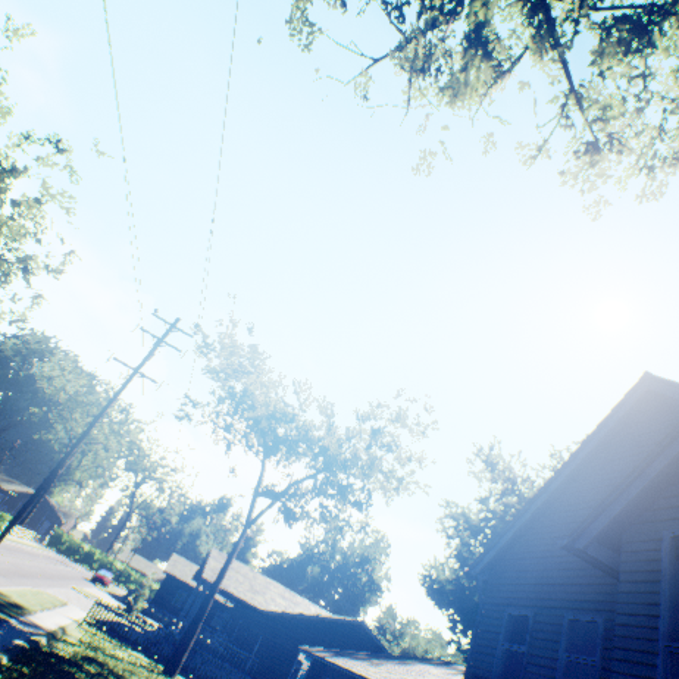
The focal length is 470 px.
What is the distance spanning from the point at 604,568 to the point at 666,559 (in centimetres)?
141

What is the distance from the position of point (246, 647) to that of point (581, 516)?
31.1 m

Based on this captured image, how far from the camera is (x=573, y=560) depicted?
10.6 meters

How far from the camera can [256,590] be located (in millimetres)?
31794

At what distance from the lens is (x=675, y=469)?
26.0 feet

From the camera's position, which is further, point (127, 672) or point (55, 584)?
point (55, 584)

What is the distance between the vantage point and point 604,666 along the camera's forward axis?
28.2 feet

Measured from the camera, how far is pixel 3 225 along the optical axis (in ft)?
85.1

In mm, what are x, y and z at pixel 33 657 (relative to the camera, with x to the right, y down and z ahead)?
(-8561, 8893, 12949)

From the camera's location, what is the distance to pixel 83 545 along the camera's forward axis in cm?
7884

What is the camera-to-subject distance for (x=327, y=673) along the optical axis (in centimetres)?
1897

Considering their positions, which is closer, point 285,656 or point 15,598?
point 15,598

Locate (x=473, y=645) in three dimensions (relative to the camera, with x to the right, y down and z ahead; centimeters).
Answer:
(339, 776, 1192)

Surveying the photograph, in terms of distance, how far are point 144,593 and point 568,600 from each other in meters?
39.1

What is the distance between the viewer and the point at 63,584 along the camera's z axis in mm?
35426

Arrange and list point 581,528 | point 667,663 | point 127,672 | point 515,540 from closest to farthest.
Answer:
point 667,663 → point 581,528 → point 515,540 → point 127,672

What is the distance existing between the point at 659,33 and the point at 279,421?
86.1ft

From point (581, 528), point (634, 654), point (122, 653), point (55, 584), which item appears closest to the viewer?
point (634, 654)

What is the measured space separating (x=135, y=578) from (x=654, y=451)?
297 feet

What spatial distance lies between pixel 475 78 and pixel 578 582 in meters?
10.8

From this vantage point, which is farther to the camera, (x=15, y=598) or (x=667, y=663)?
(x=15, y=598)

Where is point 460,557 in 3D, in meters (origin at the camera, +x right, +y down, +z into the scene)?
(10.82, 19.59, 42.23)

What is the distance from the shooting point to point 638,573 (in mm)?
7666
